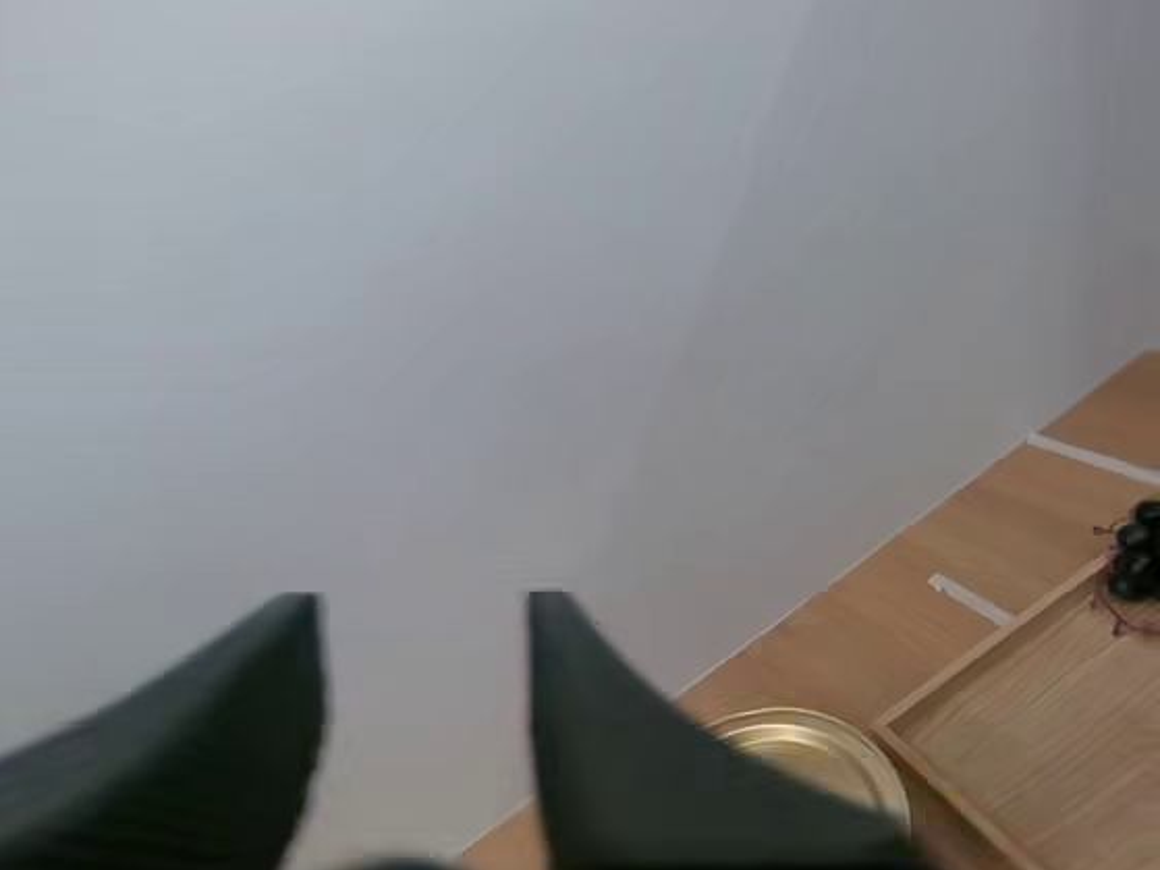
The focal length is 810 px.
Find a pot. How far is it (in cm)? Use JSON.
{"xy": [810, 748], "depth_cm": 48.7}
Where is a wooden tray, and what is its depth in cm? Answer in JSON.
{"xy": [1026, 725], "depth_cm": 49.2}
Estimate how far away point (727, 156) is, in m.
0.551
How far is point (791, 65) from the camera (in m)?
0.545
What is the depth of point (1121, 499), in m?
0.596
